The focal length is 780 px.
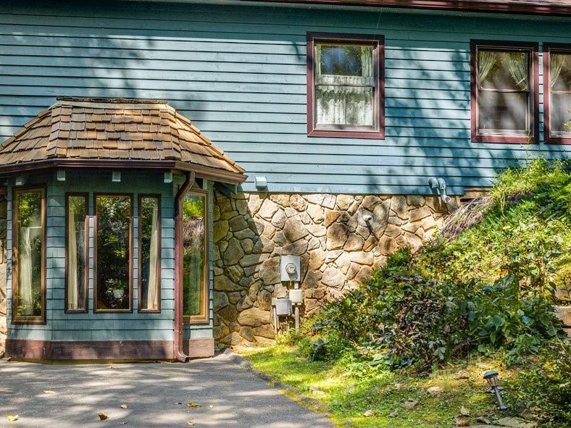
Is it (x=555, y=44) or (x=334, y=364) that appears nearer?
(x=334, y=364)

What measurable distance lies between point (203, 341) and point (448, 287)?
4.68 m

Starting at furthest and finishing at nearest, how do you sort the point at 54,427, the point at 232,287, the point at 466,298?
1. the point at 232,287
2. the point at 466,298
3. the point at 54,427

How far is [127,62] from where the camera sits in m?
13.9

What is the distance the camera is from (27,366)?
11.6m

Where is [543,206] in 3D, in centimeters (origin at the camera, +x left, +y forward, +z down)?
(-395, 1259, -8)

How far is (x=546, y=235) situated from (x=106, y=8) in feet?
27.4

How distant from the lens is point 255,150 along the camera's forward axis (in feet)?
46.9

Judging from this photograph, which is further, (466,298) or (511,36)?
(511,36)

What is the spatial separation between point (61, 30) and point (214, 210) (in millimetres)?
4119

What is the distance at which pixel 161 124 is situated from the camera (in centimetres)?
1313

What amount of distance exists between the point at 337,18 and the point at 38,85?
5525 millimetres

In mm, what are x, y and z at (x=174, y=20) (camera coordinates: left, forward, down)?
(2024, 14178, -3430)

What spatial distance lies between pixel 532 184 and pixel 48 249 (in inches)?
321

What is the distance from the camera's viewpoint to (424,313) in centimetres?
969

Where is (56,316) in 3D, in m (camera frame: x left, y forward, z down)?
(3.67, 12.15, 1.64)

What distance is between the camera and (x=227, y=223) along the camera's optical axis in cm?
1394

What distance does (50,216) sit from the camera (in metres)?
12.2

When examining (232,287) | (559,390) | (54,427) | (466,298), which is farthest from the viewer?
(232,287)

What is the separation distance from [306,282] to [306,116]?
9.86 feet

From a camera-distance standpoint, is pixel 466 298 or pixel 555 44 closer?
pixel 466 298

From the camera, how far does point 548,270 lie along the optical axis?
9.72 metres

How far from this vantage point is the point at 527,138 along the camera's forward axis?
1543 centimetres
